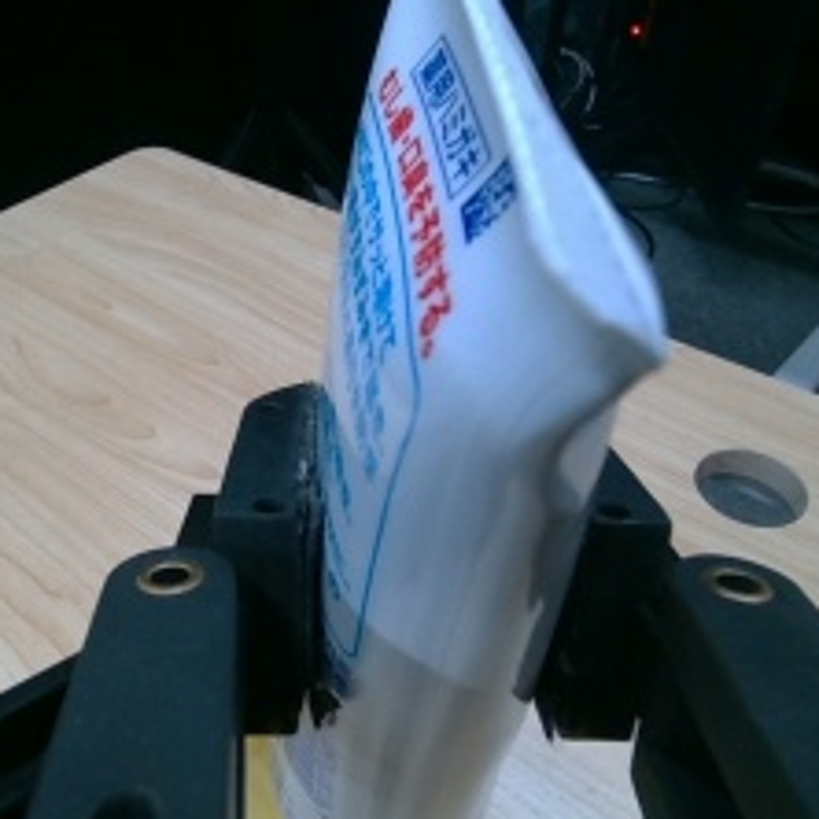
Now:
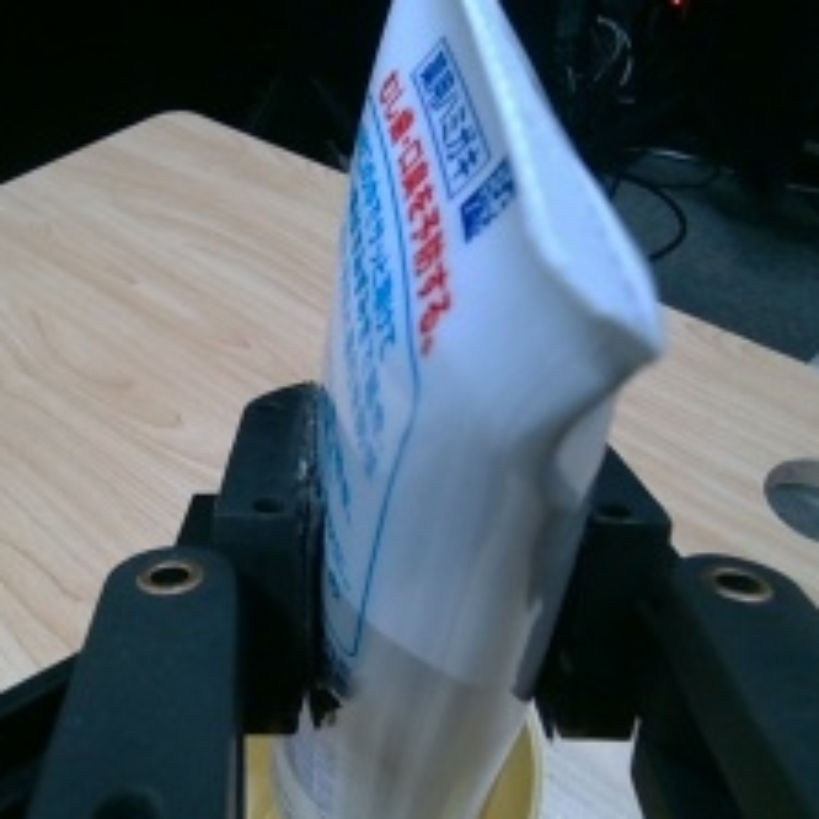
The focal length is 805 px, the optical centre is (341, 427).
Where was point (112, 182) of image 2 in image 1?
[89, 215]
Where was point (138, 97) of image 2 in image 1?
[116, 133]
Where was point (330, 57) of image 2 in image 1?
[303, 92]
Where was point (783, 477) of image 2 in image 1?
[714, 467]
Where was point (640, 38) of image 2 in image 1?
[602, 67]
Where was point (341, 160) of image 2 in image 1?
[316, 190]
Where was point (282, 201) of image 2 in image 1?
[249, 228]
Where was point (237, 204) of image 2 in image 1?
[208, 232]
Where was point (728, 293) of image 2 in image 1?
[696, 308]
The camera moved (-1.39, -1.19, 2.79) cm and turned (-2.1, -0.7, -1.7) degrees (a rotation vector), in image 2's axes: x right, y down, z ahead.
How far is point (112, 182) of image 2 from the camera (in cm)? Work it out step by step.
In image 1: (89, 215)
Lens distortion: small
Corrected for the turn = (89, 215) rotated by (2.1, 0.7, 1.7) degrees = (104, 177)
Shift in x = 104 - 112 = -8 px, too small to triangulate
Estimated depth ≈ 57.2 cm
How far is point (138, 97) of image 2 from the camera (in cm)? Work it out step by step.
In image 1: (116, 133)
Lens distortion: small
Corrected for the turn = (116, 133) rotated by (2.1, 0.7, 1.7) degrees = (133, 94)
Shift in x = 133 - 138 = -5 px, too small to triangulate
Estimated depth ≈ 117.5 cm
